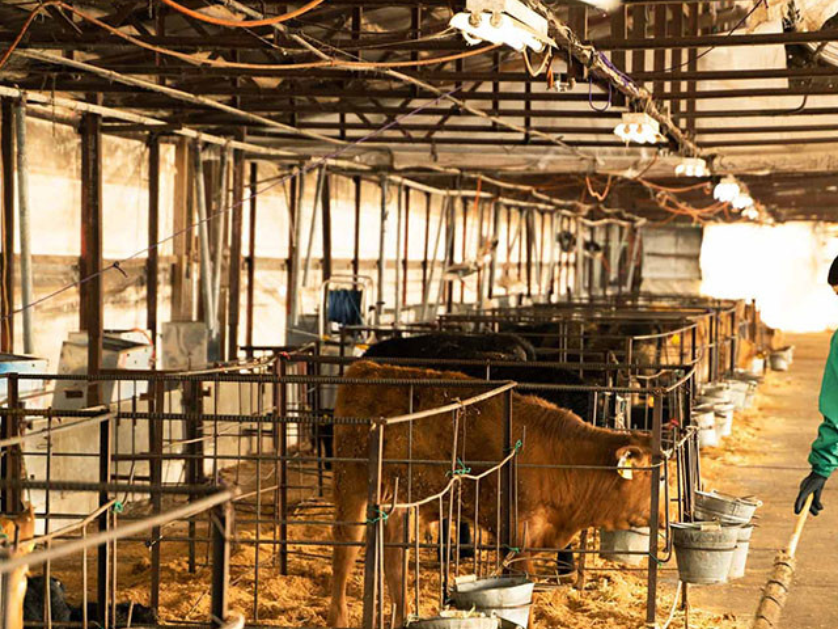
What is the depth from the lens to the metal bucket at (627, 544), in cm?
864.8
